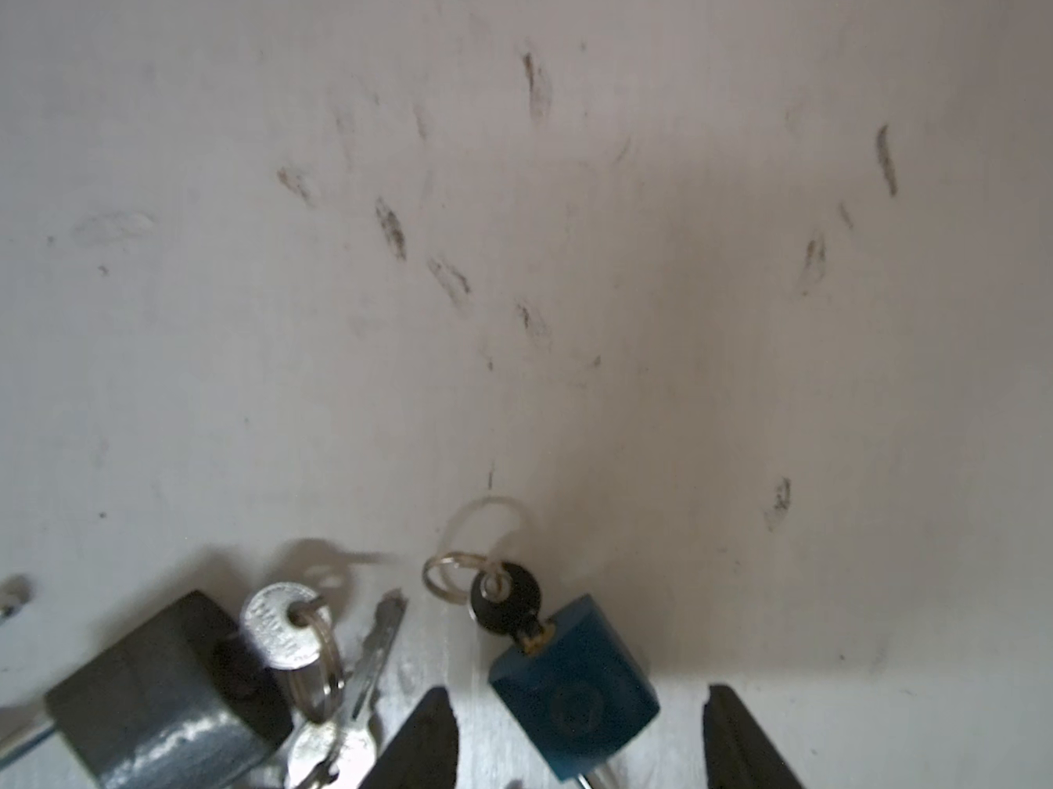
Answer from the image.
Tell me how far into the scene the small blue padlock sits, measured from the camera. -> 10 cm.
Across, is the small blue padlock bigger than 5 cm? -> No.
